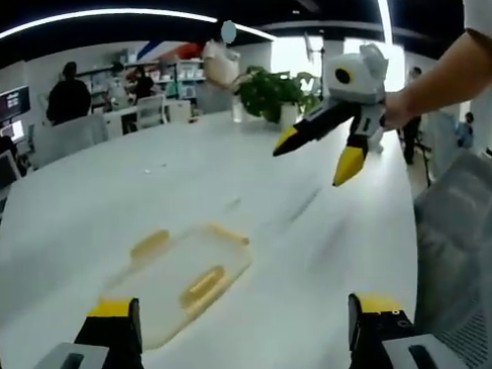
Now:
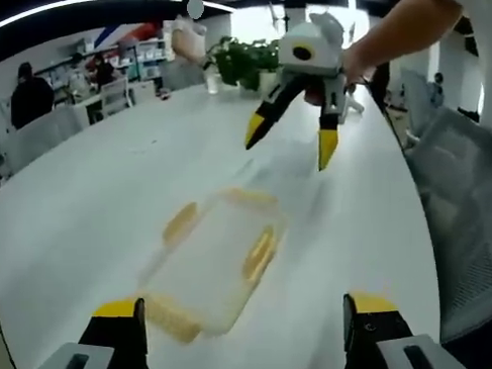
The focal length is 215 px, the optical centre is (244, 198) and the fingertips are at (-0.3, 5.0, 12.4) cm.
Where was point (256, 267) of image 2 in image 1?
[195, 301]
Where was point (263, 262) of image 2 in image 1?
[207, 297]
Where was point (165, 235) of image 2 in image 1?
[132, 254]
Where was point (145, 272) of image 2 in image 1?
[111, 282]
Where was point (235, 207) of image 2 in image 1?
[208, 241]
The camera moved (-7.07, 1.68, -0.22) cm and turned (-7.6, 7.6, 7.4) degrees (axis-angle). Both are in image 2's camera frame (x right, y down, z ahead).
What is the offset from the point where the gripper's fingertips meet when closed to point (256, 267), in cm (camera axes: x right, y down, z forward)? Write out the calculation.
Match in image 1: (195, 301)
Lens distortion: noticeable, but triangulation still works here
Without the rotation = (195, 301) rotated by (7.6, -7.6, -7.4) degrees = (179, 278)
Shift in x = 179 − 256 = -77 px
Pixels from centre = 179 − 244 = -65 px
Depth = (focal length × move right − pixels from centre × move ahead) / shift = (215 × (-7.07) − (-65) × (-0.22)) / (-77) = (-1520.05 − 14.3) / (-77) = -1534.35 / (-77) = 19.9 cm
Right of the camera ≈ 1.1 cm
Down from the camera ≈ 6.6 cm
Offset = (right, down, depth) − fingertips = (1.1, 6.6, 19.9) − (-0.3, 5.0, 12.4) = (1.4, 1.6, 7.5) cm
Between the fingers? no
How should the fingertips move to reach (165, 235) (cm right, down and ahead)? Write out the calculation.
Match in image 1: (132, 254)
Lens distortion: too large to triangulate
Estimated depth ≈ 21.3 cm
Right of the camera ≈ -8.4 cm
Down from the camera ≈ 3.9 cm
Offset = (right, down, depth) − fingertips = (-8.4, 3.9, 21.3) − (-0.3, 5.0, 12.4) = (-8.1, -1.1, 8.9) cm
Between the fingers? no
